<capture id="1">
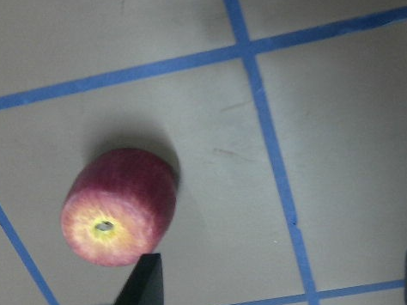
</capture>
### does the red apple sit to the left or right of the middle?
left

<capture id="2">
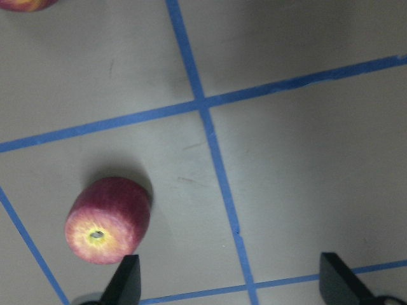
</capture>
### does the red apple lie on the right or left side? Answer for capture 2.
left

